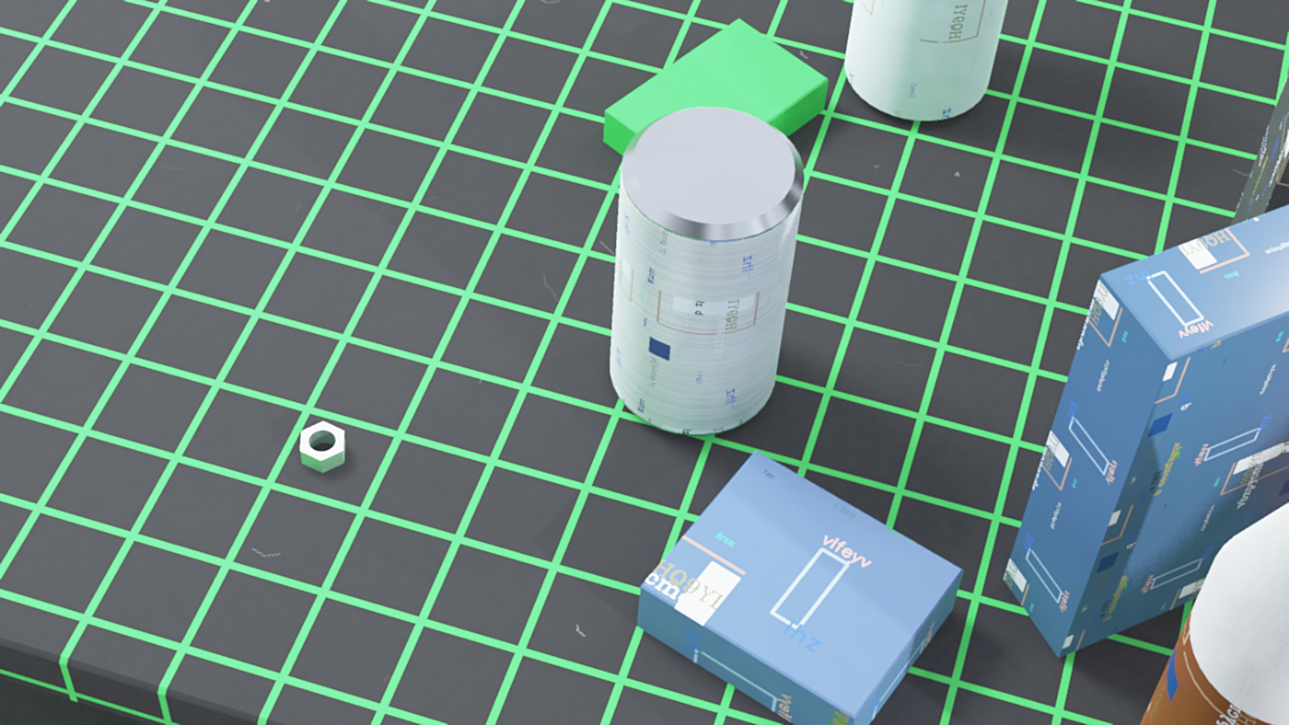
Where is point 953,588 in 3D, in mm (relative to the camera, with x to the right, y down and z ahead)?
(112, 82, 789)

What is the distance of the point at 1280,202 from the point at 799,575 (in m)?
0.221

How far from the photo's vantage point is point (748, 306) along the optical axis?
2.610 ft

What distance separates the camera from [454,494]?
2.733 ft

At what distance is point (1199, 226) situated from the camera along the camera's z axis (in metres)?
0.939

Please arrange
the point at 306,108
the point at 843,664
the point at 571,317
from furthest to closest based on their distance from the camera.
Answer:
1. the point at 306,108
2. the point at 571,317
3. the point at 843,664

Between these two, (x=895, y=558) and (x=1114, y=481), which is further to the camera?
(x=895, y=558)

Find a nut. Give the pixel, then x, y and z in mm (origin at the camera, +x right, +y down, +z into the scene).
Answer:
(320, 437), at (-125, 29, 842)

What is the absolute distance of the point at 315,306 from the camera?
2.913 ft

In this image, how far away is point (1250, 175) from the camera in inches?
34.43

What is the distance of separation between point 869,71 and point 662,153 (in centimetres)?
20.4

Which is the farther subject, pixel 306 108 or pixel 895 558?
pixel 306 108

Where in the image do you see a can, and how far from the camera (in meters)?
(702, 268), 0.774 meters

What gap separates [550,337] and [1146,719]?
291 mm

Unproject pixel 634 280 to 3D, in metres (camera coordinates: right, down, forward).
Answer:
(-0.004, -0.030, 0.799)

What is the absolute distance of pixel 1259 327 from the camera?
0.674m

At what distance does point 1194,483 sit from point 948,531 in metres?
0.120

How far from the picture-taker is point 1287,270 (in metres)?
0.687

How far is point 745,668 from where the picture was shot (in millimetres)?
771
